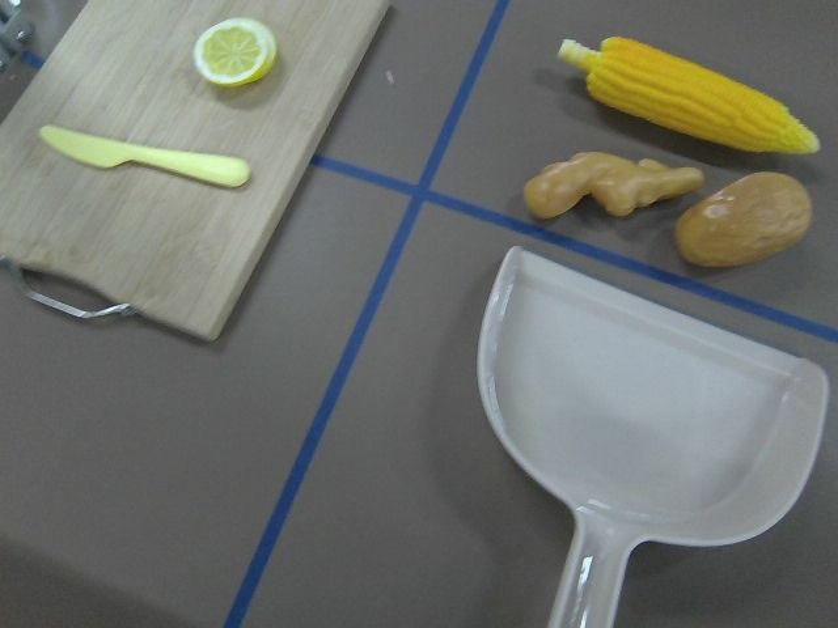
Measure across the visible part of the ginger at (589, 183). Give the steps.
True size ≈ 13.3 cm
Edge pixels: (525, 185), (702, 182)
Apparent size = √((702 − 525)² + (185 − 182)²) = 177 px
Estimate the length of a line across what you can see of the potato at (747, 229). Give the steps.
True size ≈ 5.5 cm
Edge pixels: (726, 187), (761, 257)
Apparent size = √((761 − 726)² + (257 − 187)²) = 78 px
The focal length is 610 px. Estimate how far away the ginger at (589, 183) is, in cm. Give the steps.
Depth = focal length × true size / apparent size = 610 × 13.3 / 177 = 45.8 cm
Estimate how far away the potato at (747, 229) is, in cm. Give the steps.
Depth = focal length × true size / apparent size = 610 × 5.5 / 78 = 43.0 cm
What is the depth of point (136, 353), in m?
0.440
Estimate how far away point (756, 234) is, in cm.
41.4
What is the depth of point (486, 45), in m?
0.523
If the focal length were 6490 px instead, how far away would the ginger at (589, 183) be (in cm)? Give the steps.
Depth = focal length × true size / apparent size = 6490 × 13.3 / 177 = 487.7 cm
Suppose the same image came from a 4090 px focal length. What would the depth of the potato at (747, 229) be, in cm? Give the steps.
Depth = focal length × true size / apparent size = 4090 × 5.5 / 78 = 288.4 cm
